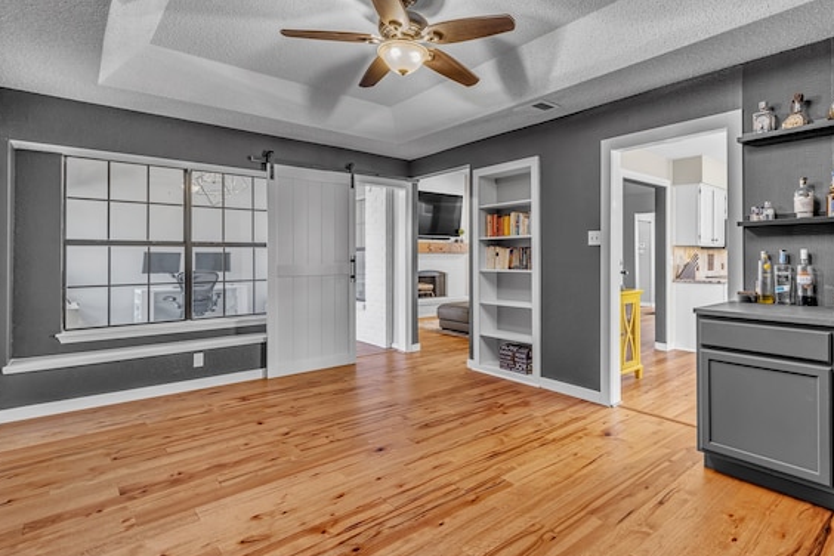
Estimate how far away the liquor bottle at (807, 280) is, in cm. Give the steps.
Edges: (806, 249), (806, 306)
Physical span ≈ 32.9 cm
Span in pixels = 306 - 249 = 57 px
Focal length ≈ 460 px
Distance from the camera = focal length · physical span / span in pixels = 460 · 32.9 / 57 = 265.5 cm
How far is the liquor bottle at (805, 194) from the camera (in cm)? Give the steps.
Edges: (803, 176), (803, 218)
Physical span ≈ 23.7 cm
Span in pixels = 218 - 176 = 42 px
Distance from the camera = focal length · physical span / span in pixels = 460 · 23.7 / 42 = 259.6 cm
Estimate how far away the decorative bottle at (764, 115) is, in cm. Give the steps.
Edges: (764, 100), (764, 132)
Physical span ≈ 19.6 cm
Span in pixels = 132 - 100 = 32 px
Distance from the camera = focal length · physical span / span in pixels = 460 · 19.6 / 32 = 281.8 cm
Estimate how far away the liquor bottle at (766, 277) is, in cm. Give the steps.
Edges: (763, 250), (765, 304)
Physical span ≈ 32.8 cm
Span in pixels = √((765 - 763)² + (304 - 250)²) = 54 px
Distance from the camera = focal length · physical span / span in pixels = 460 · 32.8 / 54 = 279.4 cm
